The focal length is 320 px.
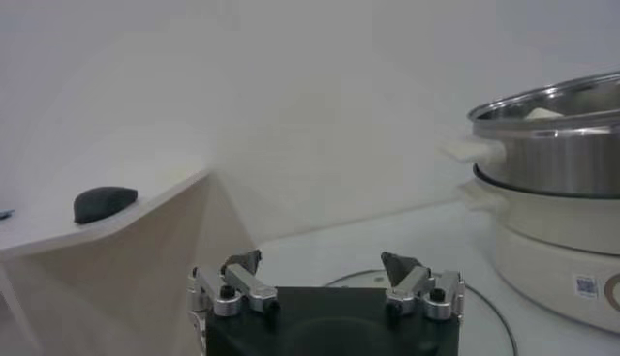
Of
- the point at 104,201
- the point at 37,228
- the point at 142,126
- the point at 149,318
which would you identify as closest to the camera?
the point at 104,201

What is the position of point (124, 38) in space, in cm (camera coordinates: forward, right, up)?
(67.2, -39.9, 30.1)

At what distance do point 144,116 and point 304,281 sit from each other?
1.688 ft

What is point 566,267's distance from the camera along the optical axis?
321 millimetres

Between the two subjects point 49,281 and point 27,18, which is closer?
point 27,18

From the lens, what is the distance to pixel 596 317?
0.31m

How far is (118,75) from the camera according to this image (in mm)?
698

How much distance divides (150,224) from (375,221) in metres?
0.56

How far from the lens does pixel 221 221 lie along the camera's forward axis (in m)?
0.78

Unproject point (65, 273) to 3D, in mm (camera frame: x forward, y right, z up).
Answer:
(883, -690, -263)

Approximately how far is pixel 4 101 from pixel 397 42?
903mm

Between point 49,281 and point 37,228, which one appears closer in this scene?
point 37,228

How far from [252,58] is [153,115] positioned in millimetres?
264

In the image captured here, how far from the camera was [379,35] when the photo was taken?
61.9cm

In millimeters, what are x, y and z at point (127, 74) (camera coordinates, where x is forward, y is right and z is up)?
(695, -405, 231)

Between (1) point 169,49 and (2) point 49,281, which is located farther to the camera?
(2) point 49,281

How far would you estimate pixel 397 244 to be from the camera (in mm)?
586

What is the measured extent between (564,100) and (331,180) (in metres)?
0.43

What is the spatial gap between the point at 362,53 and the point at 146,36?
1.490 feet

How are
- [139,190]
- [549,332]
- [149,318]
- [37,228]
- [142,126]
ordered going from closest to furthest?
[549,332] → [37,228] → [139,190] → [142,126] → [149,318]

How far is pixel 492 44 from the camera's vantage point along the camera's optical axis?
1.978 feet

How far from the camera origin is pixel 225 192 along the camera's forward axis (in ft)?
2.47

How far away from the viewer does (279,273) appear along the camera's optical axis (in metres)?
0.60
